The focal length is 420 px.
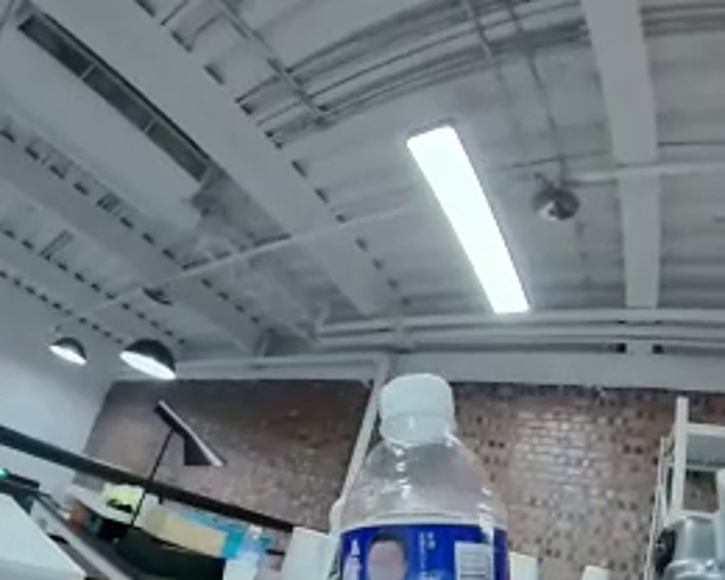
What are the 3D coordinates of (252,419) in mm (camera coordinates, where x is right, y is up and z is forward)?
(-1152, -1317, 4123)

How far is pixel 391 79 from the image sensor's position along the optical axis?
81.96 inches

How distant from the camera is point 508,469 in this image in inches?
102.24

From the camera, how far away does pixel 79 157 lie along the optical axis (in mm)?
2424

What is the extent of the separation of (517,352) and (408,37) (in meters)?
2.213

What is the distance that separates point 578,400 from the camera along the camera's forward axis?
8.757 feet

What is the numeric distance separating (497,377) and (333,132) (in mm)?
2016

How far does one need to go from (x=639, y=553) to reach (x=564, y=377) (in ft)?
4.151

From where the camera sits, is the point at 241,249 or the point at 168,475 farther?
the point at 168,475

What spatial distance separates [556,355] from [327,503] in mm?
2139

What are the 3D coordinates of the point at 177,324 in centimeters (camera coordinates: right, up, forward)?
(-244.0, -37.4, 528.9)

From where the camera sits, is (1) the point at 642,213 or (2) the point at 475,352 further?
(2) the point at 475,352

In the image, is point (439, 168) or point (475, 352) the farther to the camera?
point (475, 352)

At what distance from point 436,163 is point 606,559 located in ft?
7.616

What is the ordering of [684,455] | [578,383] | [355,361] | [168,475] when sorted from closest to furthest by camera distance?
[684,455], [578,383], [355,361], [168,475]

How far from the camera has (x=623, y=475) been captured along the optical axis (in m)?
2.223

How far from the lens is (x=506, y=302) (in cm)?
227.2

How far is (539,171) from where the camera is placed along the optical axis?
7.423 ft

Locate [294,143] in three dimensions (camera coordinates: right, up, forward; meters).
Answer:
(-0.388, 0.877, 2.543)

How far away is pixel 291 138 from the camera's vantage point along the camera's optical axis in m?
2.513

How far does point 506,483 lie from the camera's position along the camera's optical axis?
254.2 centimetres

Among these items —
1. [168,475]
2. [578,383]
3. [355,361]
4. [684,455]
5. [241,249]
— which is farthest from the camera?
[168,475]

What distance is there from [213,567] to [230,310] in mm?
3624
